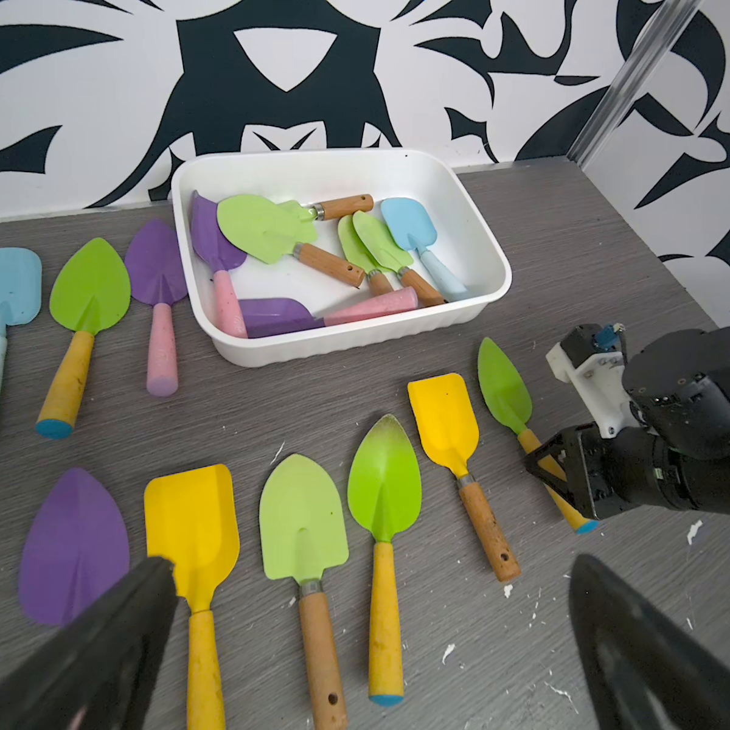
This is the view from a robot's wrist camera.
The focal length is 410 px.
**Determine the vector, in inches, from the camera's origin to the pink handle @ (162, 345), with components along x right, y down, z forward.**
-7.5, -0.2, 15.3

**Position of the yellow shovel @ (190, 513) w.r.t. the fingertips, camera axes x right, y down, z forward, in inches.**
-5.5, 2.8, 9.2

